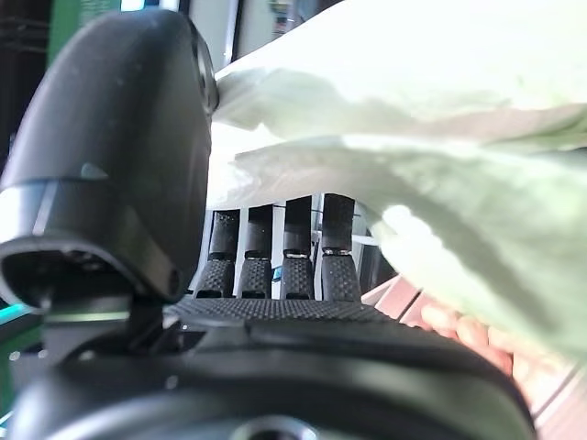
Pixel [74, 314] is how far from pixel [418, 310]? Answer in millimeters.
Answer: 660 mm
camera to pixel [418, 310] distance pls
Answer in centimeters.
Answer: 58.1 cm
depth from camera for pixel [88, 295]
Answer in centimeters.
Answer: 4.7 cm
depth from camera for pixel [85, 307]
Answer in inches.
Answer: 1.8 in
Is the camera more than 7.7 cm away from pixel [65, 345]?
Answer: no
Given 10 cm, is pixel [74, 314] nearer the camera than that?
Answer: yes
